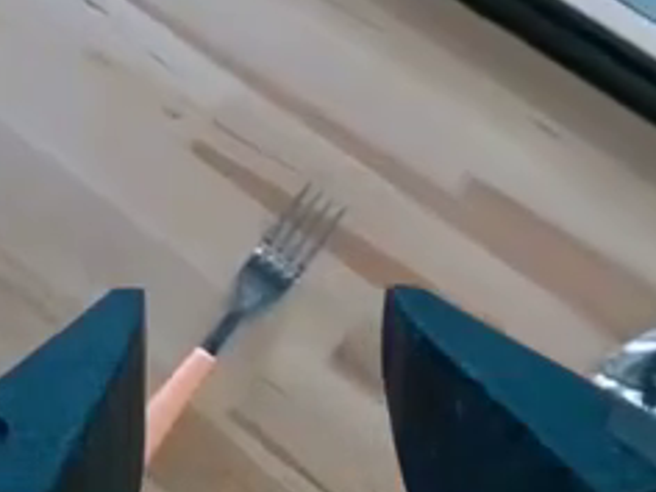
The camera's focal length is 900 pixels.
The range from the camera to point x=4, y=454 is 6cm.
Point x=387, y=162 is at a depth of 44cm.
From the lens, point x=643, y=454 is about 7cm away.
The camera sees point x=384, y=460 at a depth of 43cm.
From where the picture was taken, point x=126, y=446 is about 9cm away.
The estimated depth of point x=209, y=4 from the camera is 45cm.
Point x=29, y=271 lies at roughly 43cm from the camera.
